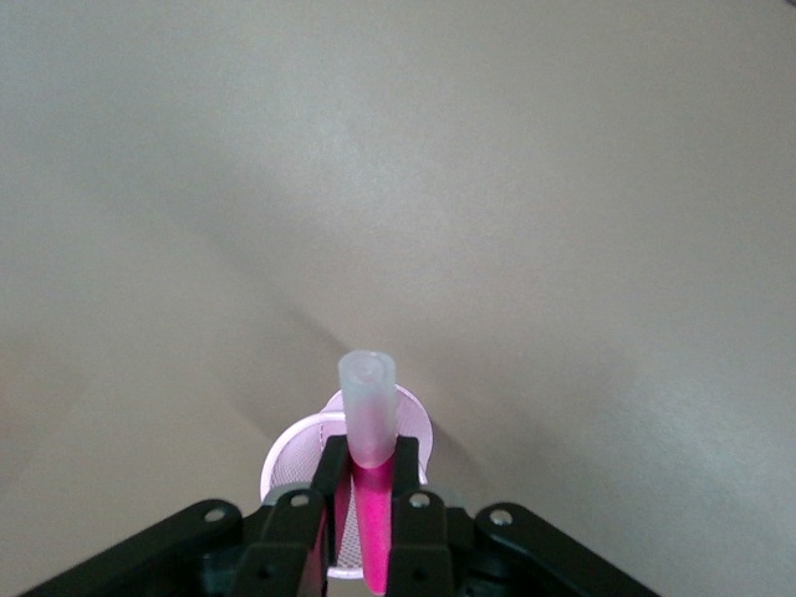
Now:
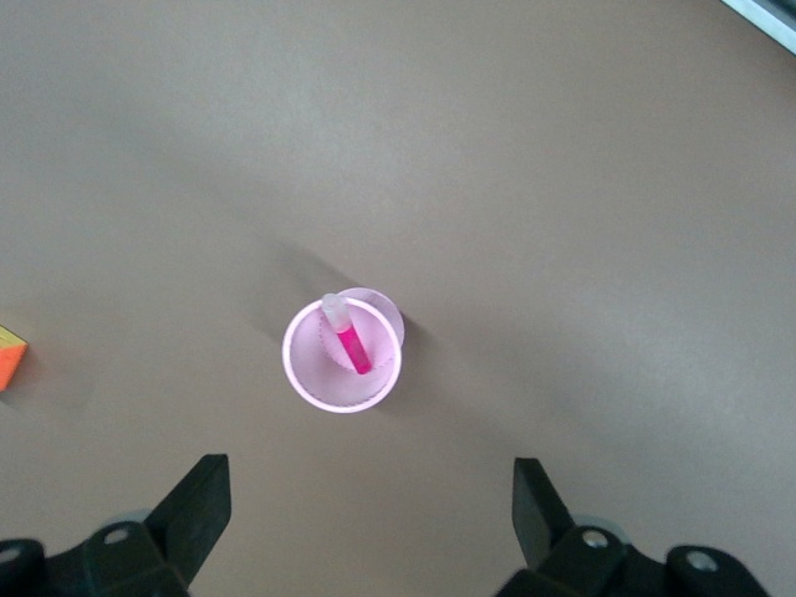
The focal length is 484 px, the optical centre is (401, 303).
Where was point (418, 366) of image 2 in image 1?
[446, 490]
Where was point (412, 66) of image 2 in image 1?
[484, 102]
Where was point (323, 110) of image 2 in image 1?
[363, 146]
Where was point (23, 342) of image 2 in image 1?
out of view
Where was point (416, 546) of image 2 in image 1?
out of view
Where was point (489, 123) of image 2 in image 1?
[578, 186]
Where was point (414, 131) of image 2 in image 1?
[477, 185]
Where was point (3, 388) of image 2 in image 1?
out of view
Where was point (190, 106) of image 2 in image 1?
[198, 124]
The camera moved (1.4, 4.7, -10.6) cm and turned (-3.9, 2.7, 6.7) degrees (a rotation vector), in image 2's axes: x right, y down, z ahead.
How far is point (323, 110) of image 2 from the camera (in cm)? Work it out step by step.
Match in image 1: (363, 146)
Lens distortion: small
Corrected for the turn = (363, 146) rotated by (3.9, -2.7, -6.7) degrees = (318, 115)
Parallax in x = 318 − 323 = -5 px, too small to triangulate
Depth by eye ≈ 43.1 cm
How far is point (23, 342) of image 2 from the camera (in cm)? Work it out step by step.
Match in image 1: out of view, so can't triangulate
Depth by eye ≈ 48.2 cm
